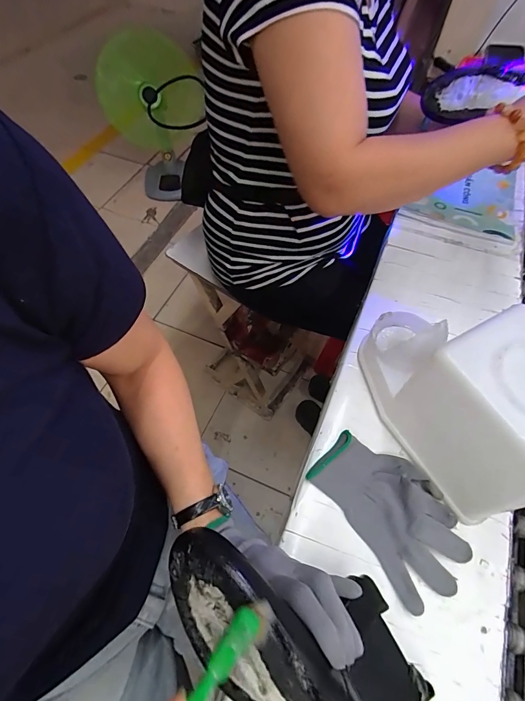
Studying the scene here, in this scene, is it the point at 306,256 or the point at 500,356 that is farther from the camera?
the point at 306,256

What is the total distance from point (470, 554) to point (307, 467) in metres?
0.19

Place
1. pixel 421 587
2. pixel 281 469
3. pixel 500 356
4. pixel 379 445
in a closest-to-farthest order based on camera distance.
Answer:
1. pixel 500 356
2. pixel 421 587
3. pixel 379 445
4. pixel 281 469

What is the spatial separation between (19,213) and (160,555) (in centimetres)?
34.7

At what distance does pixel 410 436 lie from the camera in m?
0.43

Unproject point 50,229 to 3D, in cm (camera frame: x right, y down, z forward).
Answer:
(-9.2, -5.3, 15.8)

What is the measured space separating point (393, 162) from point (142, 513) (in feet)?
1.47

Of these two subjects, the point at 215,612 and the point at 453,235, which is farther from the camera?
the point at 453,235

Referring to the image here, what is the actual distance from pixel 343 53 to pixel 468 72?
0.26 meters

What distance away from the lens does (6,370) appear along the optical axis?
0.535 ft

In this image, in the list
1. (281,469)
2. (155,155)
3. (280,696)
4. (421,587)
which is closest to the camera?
(280,696)

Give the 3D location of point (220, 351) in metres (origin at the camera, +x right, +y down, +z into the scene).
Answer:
(-0.160, 0.003, 1.414)

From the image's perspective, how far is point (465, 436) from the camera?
36.0 centimetres

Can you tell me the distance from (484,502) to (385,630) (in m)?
0.16

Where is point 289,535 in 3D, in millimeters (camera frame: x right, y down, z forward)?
(29, 199, 394)

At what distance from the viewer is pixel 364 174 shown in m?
0.37

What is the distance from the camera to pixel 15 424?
0.17m

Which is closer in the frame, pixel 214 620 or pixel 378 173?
pixel 214 620

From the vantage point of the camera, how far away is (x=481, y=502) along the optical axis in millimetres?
371

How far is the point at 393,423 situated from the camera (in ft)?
1.47

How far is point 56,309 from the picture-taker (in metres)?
0.18

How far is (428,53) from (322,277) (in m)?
0.82

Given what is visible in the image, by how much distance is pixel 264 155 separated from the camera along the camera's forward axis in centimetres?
50.4
